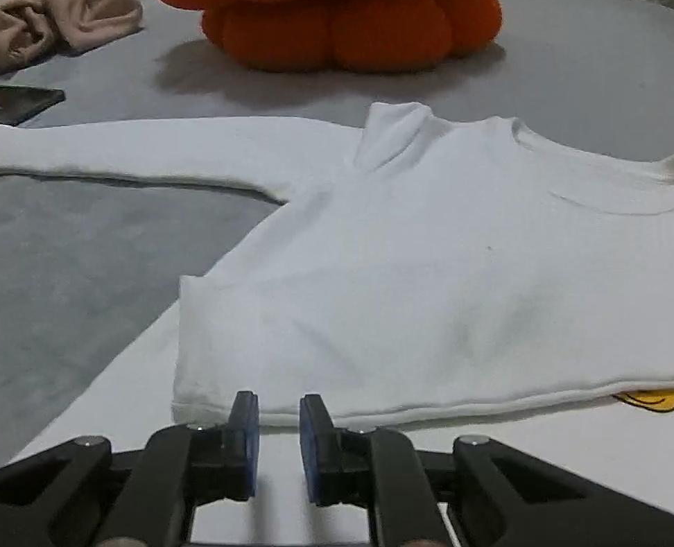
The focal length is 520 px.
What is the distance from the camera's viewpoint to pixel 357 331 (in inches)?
8.91

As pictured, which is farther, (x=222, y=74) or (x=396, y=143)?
(x=222, y=74)

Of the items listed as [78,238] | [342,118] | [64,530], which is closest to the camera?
[64,530]

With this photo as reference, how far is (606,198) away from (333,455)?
282 millimetres

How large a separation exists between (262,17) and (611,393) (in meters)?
0.412

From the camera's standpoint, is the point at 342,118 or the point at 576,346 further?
the point at 342,118

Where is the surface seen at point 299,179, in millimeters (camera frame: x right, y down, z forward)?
(-23, -60, 322)

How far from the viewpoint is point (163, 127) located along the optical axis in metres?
0.380

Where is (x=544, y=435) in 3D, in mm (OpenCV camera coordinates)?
(83, 63, 184)

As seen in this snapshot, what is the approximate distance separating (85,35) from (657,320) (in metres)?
0.766

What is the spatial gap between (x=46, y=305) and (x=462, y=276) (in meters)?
0.224

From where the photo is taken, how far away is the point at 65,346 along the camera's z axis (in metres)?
0.231

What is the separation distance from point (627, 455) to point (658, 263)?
129mm

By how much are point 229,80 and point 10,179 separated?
0.233m

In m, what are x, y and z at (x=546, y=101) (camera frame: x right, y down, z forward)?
(0.193, -0.155, 0.424)

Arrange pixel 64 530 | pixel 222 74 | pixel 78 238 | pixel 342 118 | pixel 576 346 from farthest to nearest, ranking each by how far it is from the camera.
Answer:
pixel 222 74 > pixel 342 118 > pixel 78 238 > pixel 576 346 > pixel 64 530

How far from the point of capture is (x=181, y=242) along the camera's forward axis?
11.25 inches

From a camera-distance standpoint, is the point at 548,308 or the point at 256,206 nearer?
the point at 548,308

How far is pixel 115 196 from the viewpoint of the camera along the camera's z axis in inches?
13.05

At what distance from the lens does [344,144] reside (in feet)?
1.132

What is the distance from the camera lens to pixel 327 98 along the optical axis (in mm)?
426

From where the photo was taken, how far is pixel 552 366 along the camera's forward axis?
0.205 meters

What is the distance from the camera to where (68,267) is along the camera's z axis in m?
0.276
